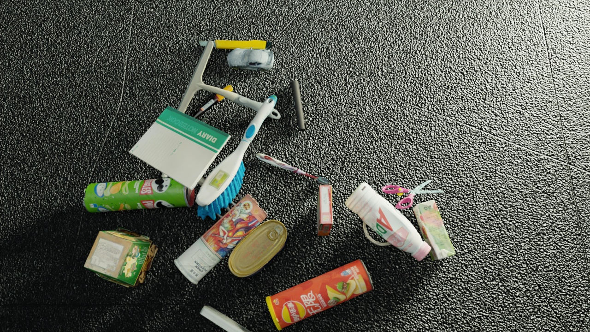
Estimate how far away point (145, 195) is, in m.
0.930
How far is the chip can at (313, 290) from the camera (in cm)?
87.8
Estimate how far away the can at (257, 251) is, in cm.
92.3
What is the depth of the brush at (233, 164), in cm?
96.3
